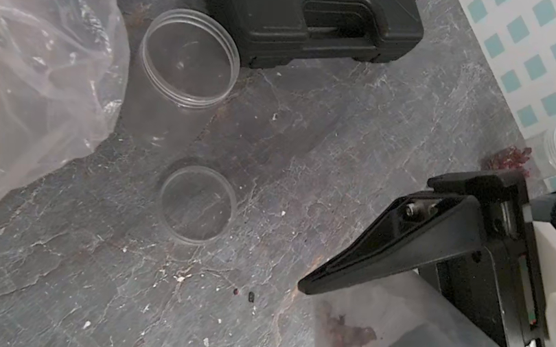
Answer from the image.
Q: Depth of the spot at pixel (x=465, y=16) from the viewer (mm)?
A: around 671 mm
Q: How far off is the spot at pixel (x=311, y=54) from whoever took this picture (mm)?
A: around 496 mm
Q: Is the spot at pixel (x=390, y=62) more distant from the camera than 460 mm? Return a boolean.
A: true
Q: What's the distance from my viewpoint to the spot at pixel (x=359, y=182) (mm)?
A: around 515 mm
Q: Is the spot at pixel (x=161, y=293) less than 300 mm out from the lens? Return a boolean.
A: false
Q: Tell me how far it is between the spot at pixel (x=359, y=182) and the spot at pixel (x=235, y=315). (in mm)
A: around 192 mm
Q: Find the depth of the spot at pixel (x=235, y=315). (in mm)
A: around 424 mm
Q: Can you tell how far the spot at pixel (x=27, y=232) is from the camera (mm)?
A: around 388 mm
